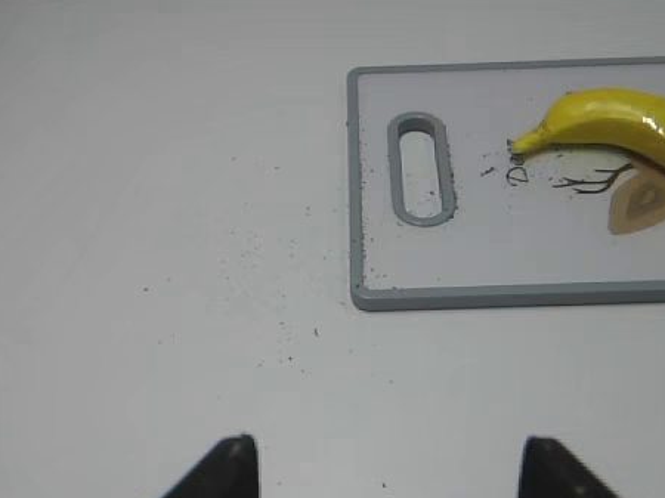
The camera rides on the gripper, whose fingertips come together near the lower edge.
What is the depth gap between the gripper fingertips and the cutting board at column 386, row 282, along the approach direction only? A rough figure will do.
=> about 30 centimeters
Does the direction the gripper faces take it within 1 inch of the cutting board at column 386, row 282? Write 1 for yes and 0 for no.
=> 0
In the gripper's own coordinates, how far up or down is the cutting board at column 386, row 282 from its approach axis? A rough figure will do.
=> down by 7 centimeters
